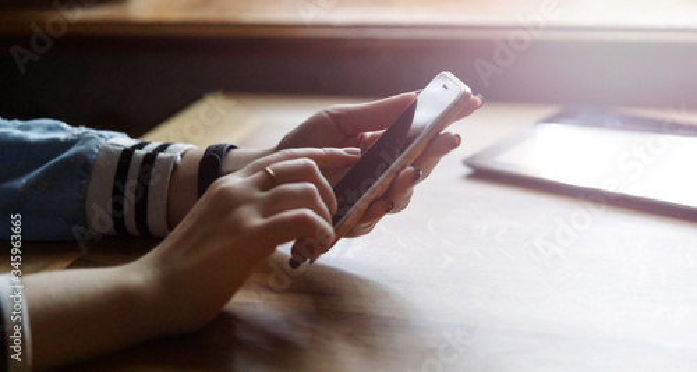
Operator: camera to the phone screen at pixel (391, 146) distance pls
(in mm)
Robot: 657 millimeters
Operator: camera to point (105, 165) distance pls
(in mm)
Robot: 712 millimeters
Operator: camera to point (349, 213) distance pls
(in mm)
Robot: 623 millimeters
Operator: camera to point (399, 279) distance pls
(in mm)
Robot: 637 millimeters
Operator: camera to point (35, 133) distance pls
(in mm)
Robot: 736 millimeters
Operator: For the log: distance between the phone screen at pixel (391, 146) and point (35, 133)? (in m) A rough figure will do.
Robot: 0.25 meters
